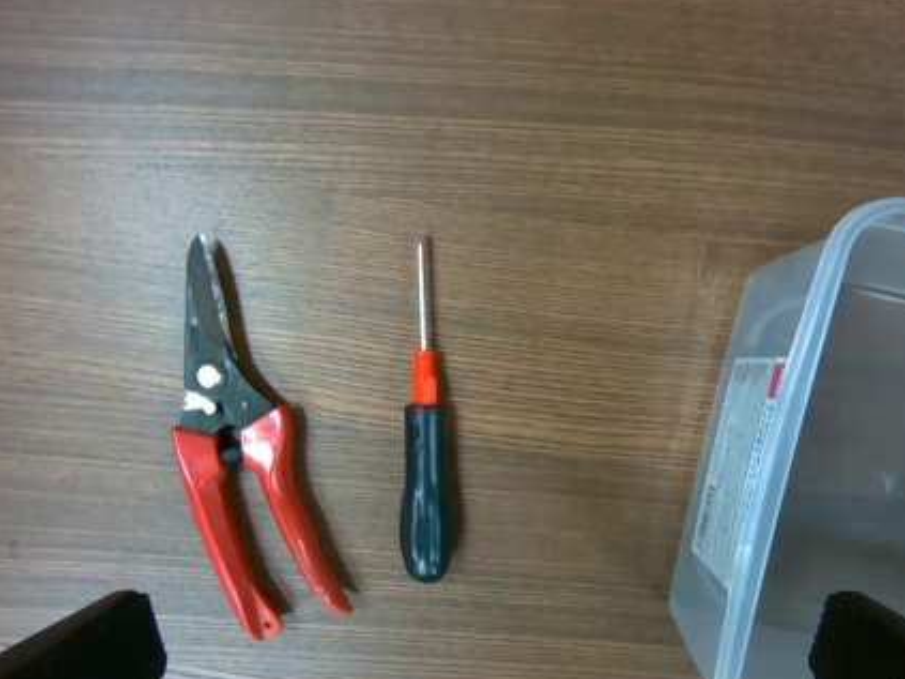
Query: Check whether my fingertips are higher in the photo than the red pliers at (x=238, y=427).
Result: No.
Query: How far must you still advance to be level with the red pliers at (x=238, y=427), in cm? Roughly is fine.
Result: I'd say 18 centimetres.
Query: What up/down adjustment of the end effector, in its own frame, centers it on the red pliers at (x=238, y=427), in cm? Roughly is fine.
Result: Move 8 centimetres down.
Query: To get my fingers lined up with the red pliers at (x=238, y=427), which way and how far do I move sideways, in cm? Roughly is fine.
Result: Around 11 centimetres to the left.
